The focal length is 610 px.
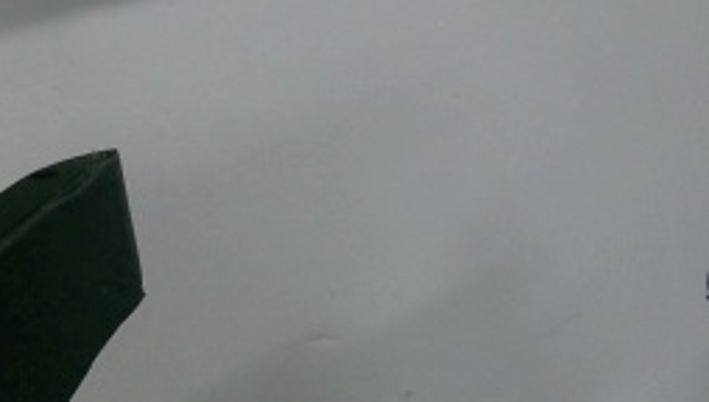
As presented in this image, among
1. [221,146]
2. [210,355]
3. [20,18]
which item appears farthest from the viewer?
[20,18]

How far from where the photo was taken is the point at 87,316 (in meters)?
0.08

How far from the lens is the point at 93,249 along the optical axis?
0.264 feet

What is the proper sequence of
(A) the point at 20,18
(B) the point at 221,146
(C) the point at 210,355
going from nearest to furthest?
(C) the point at 210,355, (B) the point at 221,146, (A) the point at 20,18

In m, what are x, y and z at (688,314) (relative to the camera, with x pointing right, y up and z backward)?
(0.089, -0.030, -0.157)

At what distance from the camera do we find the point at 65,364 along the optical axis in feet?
0.24

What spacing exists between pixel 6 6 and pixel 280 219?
11.7 centimetres

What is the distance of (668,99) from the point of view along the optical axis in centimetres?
20.8

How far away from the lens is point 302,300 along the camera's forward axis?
0.15m

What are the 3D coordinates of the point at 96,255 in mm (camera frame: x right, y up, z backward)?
(-34, -7, -81)

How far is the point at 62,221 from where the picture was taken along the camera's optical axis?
0.246 ft

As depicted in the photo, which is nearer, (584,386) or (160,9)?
(584,386)

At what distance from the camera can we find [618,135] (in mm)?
194

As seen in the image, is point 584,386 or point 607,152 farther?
point 607,152

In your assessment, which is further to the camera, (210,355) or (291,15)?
(291,15)

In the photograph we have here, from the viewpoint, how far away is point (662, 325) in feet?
0.51

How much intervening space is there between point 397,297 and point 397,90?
0.241 ft

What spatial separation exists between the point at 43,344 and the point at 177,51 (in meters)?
0.14

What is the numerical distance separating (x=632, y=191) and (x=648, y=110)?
0.130ft

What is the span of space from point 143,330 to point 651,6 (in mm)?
224

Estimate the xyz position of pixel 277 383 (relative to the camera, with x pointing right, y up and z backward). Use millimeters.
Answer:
(-17, -40, -134)

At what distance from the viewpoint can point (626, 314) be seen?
155 mm
